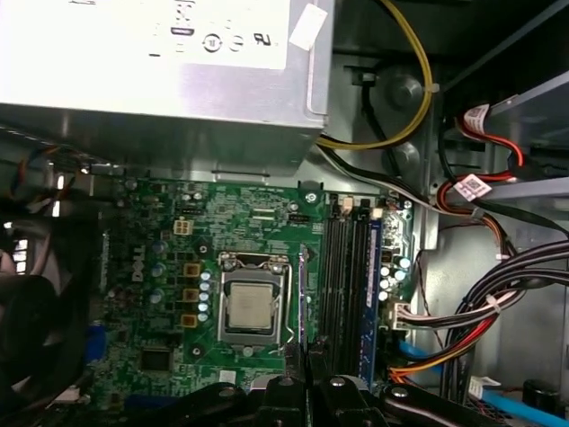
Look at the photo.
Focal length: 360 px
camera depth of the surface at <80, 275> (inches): 8.0
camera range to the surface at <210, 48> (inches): 4.8
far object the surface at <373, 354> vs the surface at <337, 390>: surface at <373, 354>
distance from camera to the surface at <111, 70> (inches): 4.7
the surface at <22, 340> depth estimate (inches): 6.1
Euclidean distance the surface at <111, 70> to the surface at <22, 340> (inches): 4.9
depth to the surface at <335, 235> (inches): 10.3
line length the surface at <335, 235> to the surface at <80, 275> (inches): 6.6
